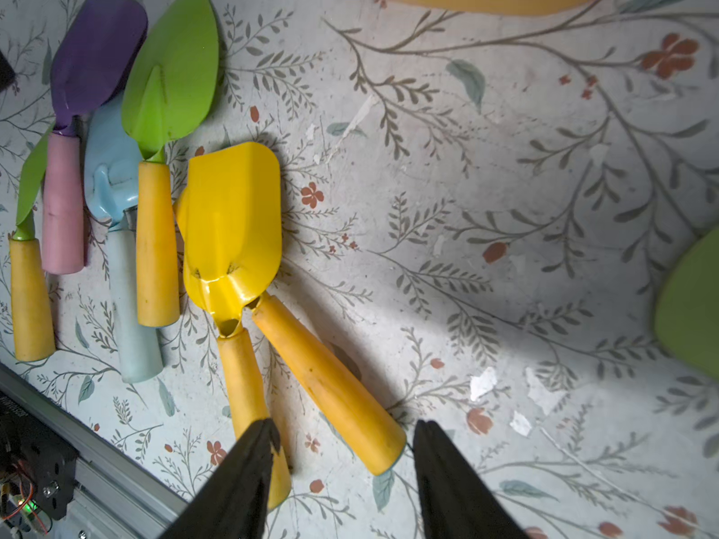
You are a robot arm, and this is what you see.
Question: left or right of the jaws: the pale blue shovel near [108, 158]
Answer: Confirmed: left.

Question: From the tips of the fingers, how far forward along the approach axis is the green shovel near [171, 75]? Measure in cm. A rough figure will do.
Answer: Something like 15 centimetres.

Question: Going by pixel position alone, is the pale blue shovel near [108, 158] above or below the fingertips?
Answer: In the picture, the pale blue shovel near [108, 158] is above the fingertips.

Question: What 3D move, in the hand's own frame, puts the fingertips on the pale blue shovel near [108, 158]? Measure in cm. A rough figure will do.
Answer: Measured from the fingertips in gripper coordinates, the pale blue shovel near [108, 158] lies 17 centimetres left, 5 centimetres up and 16 centimetres forward.

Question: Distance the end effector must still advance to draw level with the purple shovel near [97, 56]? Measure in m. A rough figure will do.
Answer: The purple shovel near [97, 56]: 0.19 metres.

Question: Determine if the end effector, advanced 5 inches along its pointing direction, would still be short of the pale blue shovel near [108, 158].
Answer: yes

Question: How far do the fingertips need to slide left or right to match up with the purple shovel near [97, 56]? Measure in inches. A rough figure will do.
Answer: 7 inches left to line up with the purple shovel near [97, 56].

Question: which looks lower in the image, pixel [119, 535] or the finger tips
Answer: In the image, pixel [119, 535] appears lower than the finger tips.

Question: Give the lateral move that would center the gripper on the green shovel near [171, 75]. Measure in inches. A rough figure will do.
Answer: About 4 inches left, I think.

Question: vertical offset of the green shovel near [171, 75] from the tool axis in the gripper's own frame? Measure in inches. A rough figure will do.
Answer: The gripper's vertical error to the green shovel near [171, 75], expressed in its own frame, is 4 inches up.

